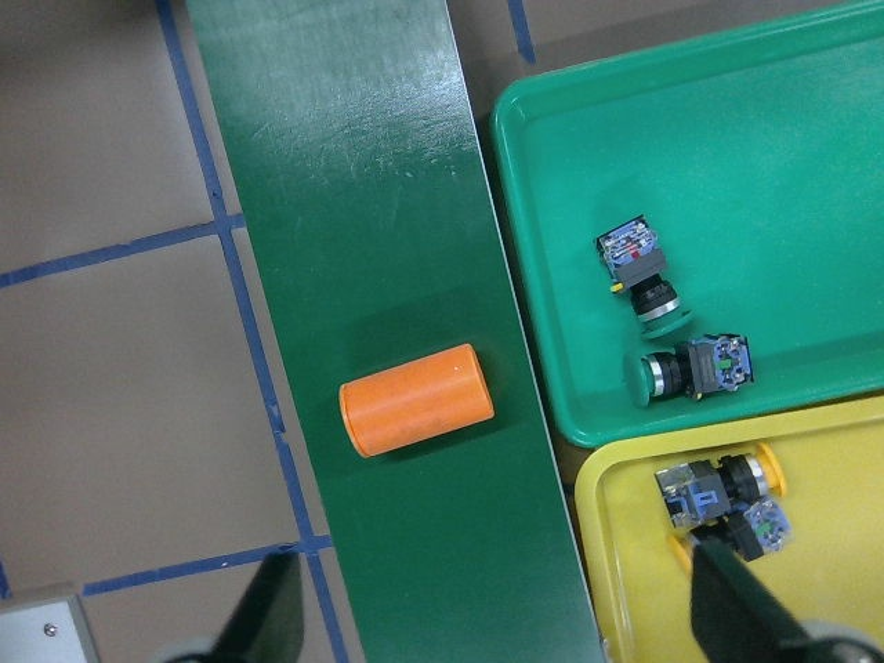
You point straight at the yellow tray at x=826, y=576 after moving 264 mm to the right and 153 mm down.
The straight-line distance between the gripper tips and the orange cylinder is 209 mm.
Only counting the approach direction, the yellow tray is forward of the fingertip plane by 290 mm.
